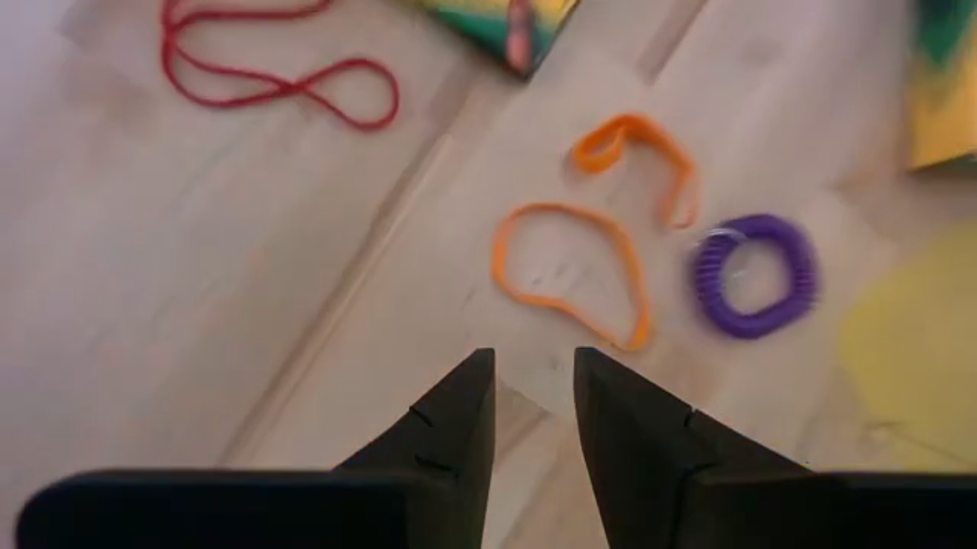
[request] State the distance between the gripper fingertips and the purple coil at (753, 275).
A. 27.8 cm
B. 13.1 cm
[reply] B
